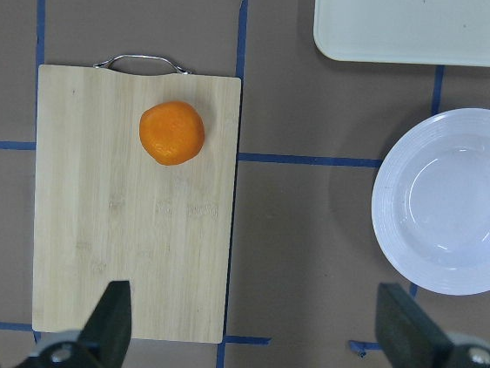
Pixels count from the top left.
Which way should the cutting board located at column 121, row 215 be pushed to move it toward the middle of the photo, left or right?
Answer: Right
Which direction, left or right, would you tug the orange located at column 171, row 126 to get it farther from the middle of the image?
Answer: Left
